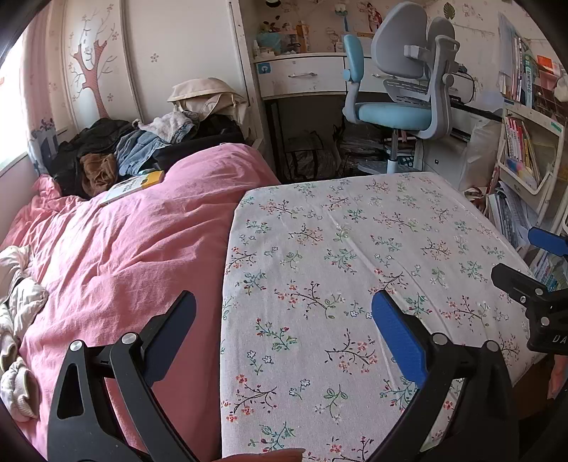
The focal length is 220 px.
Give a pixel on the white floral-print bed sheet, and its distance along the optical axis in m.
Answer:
(355, 249), 0.307 m

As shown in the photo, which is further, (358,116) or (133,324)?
(358,116)

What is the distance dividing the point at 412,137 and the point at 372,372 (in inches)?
57.85

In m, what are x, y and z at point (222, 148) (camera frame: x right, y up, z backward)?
(-0.178, 0.247, -0.599)

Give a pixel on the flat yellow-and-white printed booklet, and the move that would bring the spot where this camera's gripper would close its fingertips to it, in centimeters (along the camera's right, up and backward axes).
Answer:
(137, 185), offset (-44.8, 17.7, -42.6)

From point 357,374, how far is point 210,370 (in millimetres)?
174

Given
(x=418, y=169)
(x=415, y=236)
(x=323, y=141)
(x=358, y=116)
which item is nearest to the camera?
(x=415, y=236)

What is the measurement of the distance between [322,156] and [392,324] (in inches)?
52.09

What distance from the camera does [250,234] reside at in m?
0.357

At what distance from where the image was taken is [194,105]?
786 mm

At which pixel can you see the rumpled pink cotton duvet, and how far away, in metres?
(135, 231), 0.330 metres

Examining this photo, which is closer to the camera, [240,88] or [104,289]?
[104,289]

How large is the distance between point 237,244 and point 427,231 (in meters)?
0.319

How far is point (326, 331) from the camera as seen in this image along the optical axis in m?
0.216

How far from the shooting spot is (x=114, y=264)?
0.290m

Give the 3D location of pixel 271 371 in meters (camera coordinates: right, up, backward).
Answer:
(-0.012, -0.139, -0.186)

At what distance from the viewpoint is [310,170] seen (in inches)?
51.48

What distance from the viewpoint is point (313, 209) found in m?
0.394

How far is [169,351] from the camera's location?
0.253ft

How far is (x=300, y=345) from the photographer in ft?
0.674
